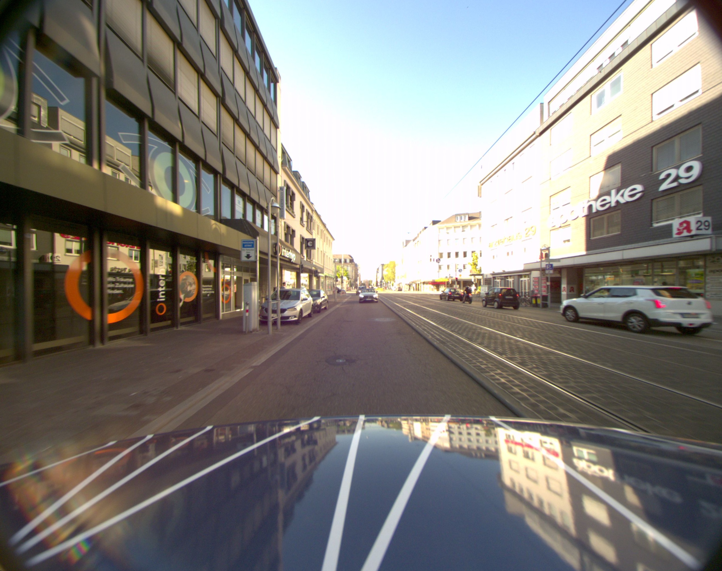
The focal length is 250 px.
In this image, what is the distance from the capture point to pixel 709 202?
12.2m

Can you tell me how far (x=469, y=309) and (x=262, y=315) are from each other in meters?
12.8

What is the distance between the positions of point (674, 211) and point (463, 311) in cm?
1203

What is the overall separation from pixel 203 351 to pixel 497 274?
3318 cm

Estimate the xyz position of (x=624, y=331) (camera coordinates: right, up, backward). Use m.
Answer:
(9.76, -1.60, -9.43)

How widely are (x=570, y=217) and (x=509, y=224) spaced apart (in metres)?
10.1

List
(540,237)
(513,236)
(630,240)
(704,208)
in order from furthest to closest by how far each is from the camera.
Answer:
1. (513,236)
2. (540,237)
3. (630,240)
4. (704,208)

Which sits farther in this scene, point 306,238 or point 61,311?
point 306,238

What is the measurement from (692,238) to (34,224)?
23.5m

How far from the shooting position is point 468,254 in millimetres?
59495

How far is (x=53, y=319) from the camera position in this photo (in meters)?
6.88

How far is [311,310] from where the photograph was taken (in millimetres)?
12690

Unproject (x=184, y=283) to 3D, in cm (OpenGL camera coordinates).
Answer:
(-656, 19, -935)

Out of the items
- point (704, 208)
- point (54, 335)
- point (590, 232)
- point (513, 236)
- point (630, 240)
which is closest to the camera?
point (54, 335)

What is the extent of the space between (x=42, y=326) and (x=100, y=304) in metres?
1.20

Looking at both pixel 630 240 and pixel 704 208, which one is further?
pixel 630 240

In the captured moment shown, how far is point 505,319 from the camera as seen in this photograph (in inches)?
474

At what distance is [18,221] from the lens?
4.80 meters

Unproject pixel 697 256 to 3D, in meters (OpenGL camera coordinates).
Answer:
(15.08, 1.45, -11.42)

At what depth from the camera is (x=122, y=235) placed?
6.33 metres

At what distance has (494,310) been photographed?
57.8 ft

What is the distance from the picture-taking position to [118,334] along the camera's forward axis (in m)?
7.55

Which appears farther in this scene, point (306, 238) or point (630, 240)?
point (306, 238)
